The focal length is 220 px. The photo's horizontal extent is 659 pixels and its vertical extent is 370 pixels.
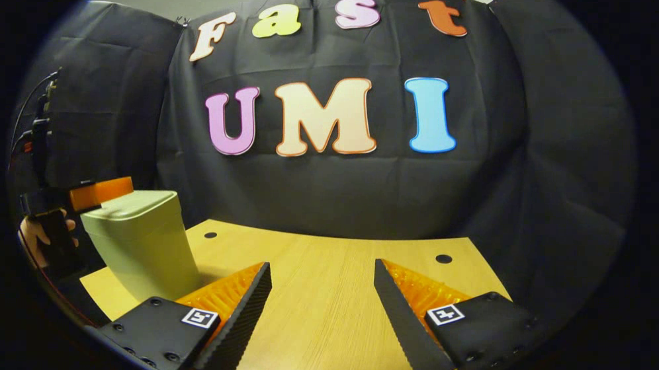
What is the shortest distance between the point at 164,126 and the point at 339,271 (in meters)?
1.153

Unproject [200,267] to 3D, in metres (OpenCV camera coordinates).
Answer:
(-0.377, 0.279, 0.514)

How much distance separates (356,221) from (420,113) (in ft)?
1.562

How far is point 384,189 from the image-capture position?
0.714 metres

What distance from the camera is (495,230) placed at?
661mm

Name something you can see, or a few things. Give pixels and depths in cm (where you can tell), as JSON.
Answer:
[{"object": "cable", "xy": [18, 117]}, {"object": "bin", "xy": [140, 252], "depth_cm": 24.4}, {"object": "bare table", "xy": [329, 297], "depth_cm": 44.1}]

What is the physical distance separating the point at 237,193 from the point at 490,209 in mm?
1007

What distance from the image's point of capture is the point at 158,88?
0.797 metres

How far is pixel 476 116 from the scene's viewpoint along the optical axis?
585 mm

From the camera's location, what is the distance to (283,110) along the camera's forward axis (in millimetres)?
733

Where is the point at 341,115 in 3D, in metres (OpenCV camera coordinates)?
(0.041, -0.262, 0.693)

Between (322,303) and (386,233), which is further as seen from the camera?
(386,233)

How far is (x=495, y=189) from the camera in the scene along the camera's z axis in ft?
2.070

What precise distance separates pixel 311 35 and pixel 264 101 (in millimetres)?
360

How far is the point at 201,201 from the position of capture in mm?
909

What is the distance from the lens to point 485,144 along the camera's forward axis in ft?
1.954

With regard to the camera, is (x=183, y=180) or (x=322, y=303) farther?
(x=183, y=180)

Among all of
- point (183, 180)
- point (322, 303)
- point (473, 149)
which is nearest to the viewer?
point (322, 303)
